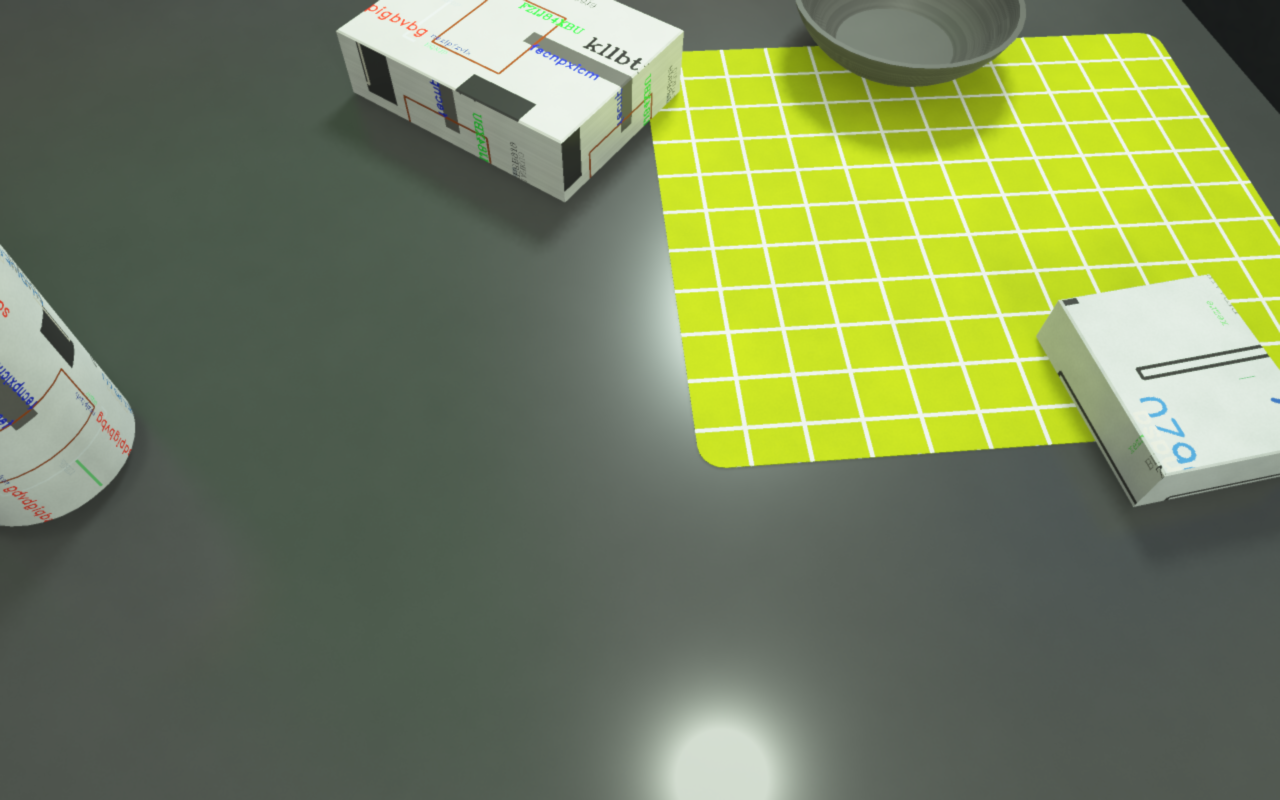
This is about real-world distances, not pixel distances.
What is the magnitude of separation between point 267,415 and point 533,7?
245mm

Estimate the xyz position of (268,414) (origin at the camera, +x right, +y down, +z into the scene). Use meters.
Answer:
(-0.152, 0.006, 0.378)

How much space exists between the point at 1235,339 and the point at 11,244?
535 millimetres

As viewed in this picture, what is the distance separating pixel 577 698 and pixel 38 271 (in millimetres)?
313

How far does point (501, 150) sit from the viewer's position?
445 mm

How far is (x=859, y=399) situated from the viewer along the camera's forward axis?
38.7 centimetres

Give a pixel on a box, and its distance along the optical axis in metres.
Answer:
[1169,387], 0.361 metres

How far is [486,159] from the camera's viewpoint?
458 millimetres

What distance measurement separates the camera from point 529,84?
0.43 metres

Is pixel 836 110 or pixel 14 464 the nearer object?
pixel 14 464

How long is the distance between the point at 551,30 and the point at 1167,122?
12.80 inches

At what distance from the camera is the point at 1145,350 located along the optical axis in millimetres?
371

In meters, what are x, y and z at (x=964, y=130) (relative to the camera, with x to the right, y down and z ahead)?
(0.169, -0.140, 0.480)

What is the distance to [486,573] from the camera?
342 millimetres

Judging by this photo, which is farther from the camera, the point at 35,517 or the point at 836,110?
the point at 836,110

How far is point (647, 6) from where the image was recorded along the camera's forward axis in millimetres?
534

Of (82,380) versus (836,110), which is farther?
(836,110)

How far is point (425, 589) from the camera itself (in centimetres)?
33.8
